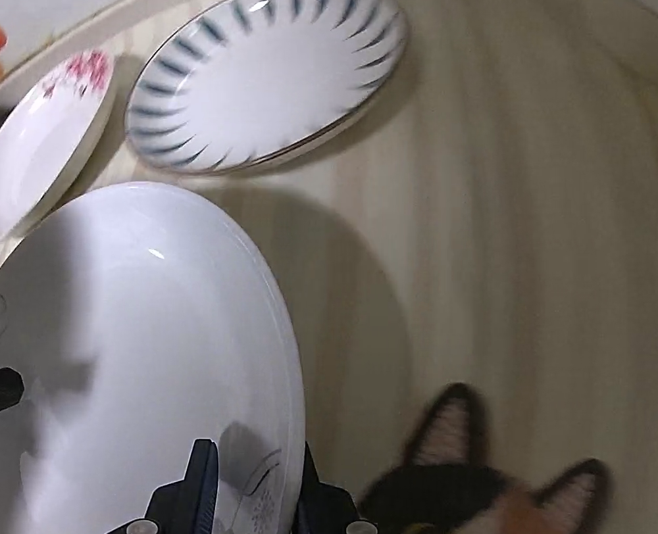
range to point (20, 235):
11 in.
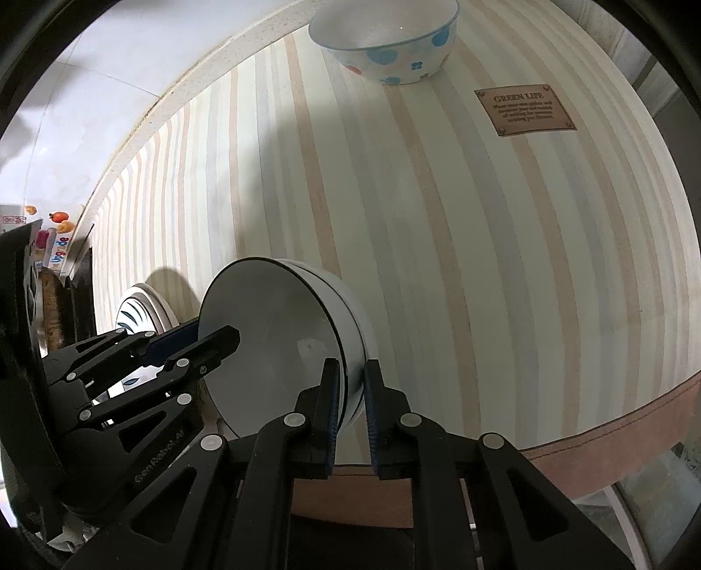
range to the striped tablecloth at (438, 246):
7 in.
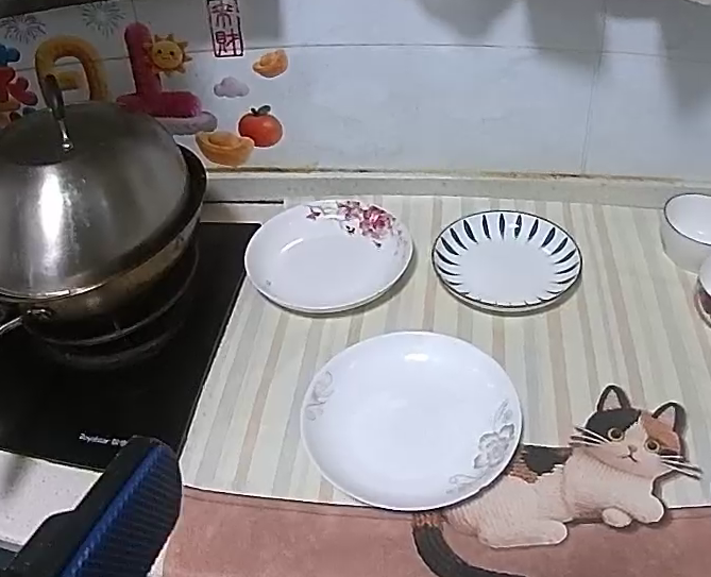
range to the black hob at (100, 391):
27 in.
